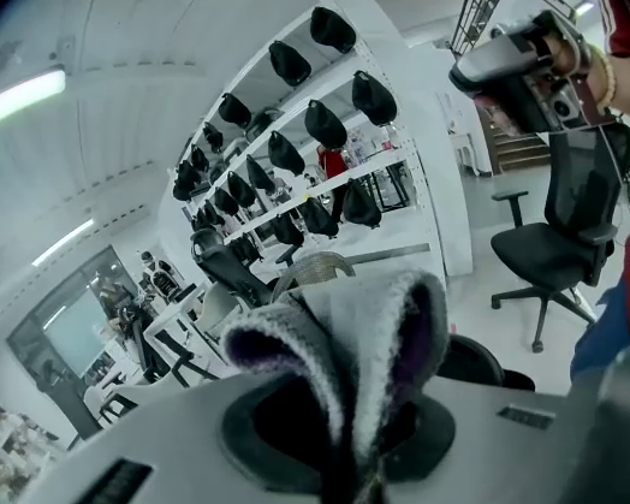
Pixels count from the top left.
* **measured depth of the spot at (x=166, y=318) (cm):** 138.6
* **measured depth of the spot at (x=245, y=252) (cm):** 145.2
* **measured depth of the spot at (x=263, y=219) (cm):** 128.3
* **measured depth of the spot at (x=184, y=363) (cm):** 82.4
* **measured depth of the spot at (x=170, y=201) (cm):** 378.9
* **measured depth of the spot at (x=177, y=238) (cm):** 381.1
